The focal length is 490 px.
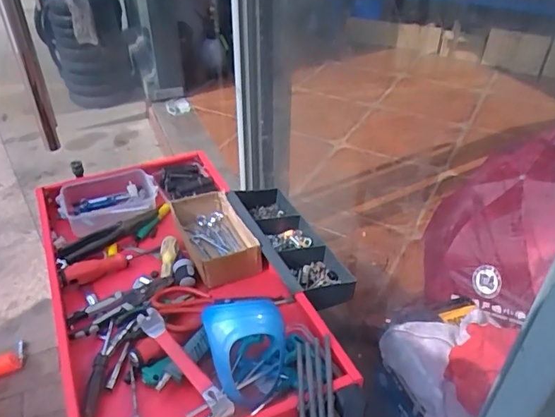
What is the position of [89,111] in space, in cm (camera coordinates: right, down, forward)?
(-103.8, -53.8, 269.3)

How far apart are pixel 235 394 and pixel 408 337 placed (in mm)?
433

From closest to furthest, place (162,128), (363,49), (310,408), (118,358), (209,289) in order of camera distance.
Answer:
(310,408) → (118,358) → (209,289) → (162,128) → (363,49)

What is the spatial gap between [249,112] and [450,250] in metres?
0.663

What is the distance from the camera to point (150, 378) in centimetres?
65.9

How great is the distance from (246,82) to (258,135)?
0.152 meters

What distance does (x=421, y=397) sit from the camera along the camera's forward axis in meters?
0.860

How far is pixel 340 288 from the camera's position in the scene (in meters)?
0.764

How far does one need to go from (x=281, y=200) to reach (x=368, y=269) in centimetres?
70.1

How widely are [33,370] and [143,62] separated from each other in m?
1.875

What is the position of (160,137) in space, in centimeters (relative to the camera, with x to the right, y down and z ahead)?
(-57.0, -34.4, 238.8)

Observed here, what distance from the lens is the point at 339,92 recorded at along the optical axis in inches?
99.80

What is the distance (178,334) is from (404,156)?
1613mm

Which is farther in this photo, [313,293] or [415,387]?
[415,387]

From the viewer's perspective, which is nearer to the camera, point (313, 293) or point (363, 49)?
point (313, 293)

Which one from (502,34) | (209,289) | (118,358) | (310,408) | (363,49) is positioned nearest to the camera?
(310,408)

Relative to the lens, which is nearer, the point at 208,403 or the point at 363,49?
the point at 208,403

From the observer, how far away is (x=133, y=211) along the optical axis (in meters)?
0.937

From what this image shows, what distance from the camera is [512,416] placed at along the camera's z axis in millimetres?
589

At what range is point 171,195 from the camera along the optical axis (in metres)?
1.005

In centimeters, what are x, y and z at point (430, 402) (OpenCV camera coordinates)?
(26.3, 33.4, 84.5)

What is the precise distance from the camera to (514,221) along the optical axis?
1190 mm

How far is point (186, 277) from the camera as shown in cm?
79.9
